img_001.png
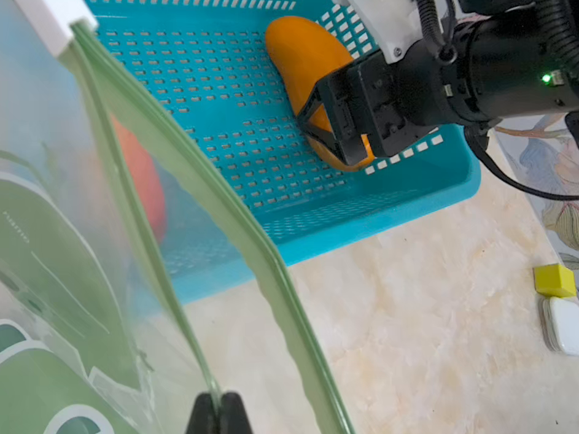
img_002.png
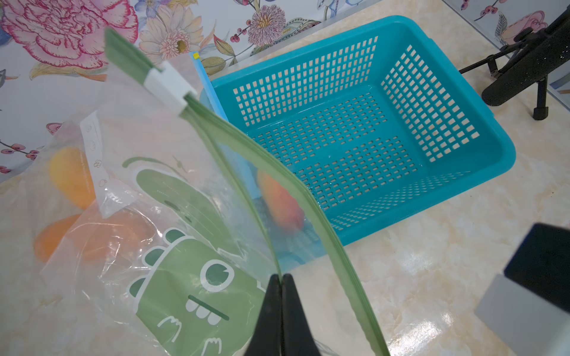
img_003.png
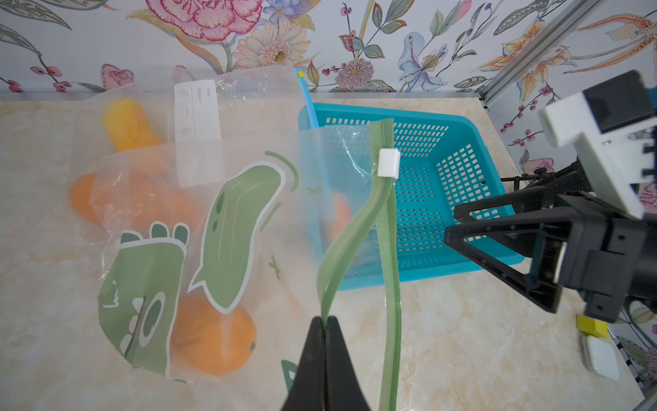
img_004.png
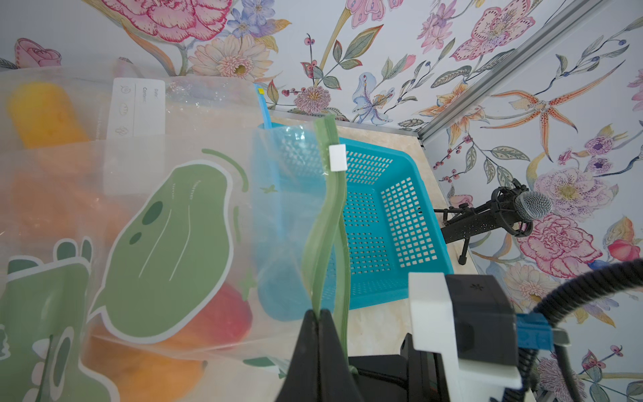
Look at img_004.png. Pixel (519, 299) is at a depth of 23.8 in.
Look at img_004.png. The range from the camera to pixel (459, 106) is 27.4 in.
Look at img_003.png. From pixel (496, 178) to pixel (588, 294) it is 12.0 in.
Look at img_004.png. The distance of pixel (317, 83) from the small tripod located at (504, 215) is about 17.8 in.
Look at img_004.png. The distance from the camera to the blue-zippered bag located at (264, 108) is 13.6 in.
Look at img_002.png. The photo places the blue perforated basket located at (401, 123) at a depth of 14.1 in.
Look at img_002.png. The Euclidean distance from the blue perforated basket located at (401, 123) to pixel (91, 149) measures 18.6 in.
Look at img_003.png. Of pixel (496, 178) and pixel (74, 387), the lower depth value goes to pixel (74, 387).
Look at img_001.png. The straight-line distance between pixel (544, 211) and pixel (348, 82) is 21.4 in.
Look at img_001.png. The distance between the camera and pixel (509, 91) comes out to 9.1 in.
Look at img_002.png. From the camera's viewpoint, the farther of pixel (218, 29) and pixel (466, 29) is pixel (466, 29).
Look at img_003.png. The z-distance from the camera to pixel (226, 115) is 11.9 in.
